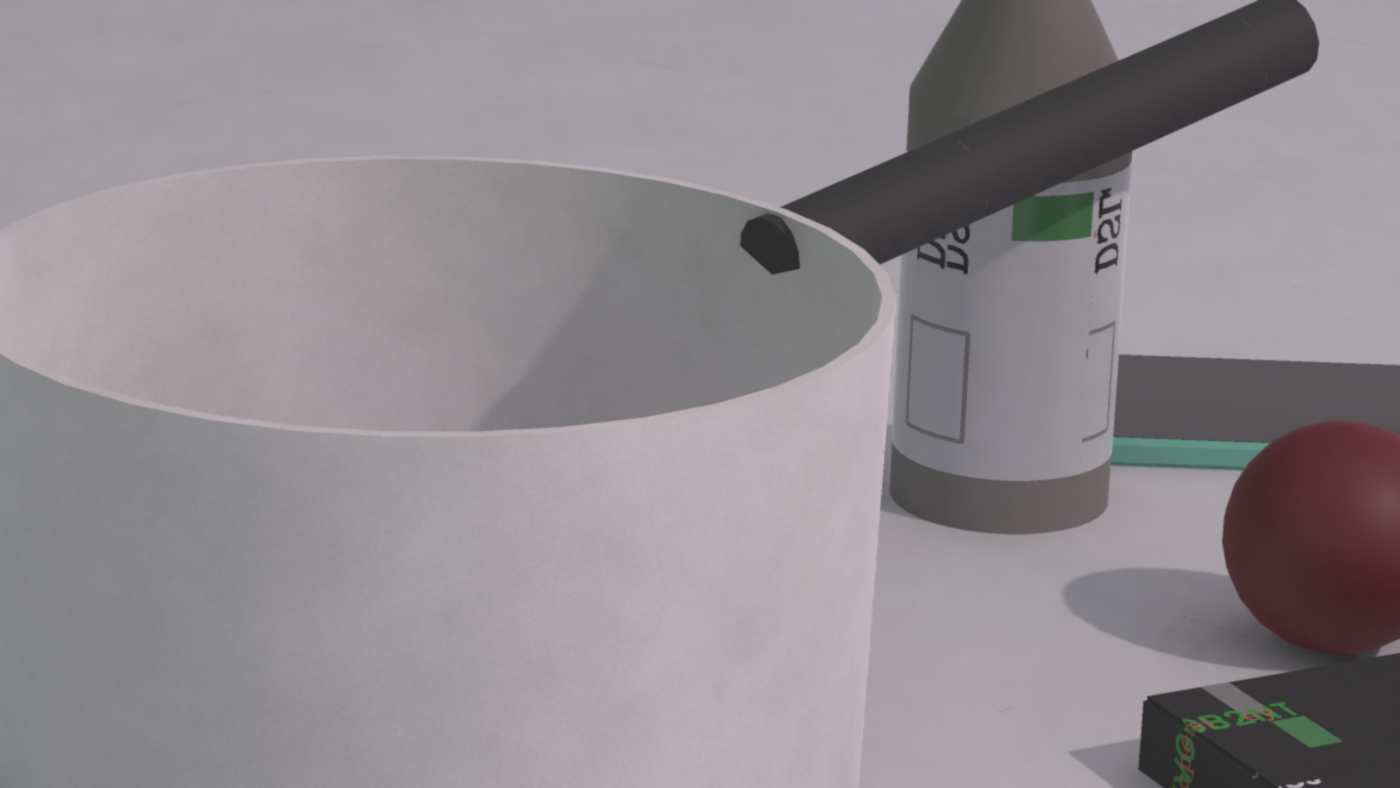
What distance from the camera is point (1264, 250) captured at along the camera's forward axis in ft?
4.195

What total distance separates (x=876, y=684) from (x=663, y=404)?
0.274 ft

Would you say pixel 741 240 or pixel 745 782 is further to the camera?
pixel 741 240

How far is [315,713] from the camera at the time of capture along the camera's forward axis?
759 millimetres

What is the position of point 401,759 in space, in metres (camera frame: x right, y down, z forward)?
(-0.058, 0.071, 0.761)

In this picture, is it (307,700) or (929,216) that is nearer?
(307,700)

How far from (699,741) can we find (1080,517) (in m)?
0.270

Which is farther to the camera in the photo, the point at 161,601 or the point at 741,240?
the point at 741,240

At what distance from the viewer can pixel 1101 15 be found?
159.2 centimetres

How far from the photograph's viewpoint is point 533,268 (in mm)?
930

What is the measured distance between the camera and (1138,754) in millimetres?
891

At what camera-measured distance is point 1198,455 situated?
42.25 inches

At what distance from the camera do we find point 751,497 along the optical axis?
77.2 centimetres

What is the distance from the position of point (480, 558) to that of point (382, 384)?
197mm

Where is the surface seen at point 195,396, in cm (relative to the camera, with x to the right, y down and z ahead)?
(-11.9, 0.1, 91.9)

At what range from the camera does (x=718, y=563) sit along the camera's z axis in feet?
2.528

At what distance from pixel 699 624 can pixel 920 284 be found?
260mm

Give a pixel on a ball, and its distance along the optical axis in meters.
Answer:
(1320, 537), 0.921 meters
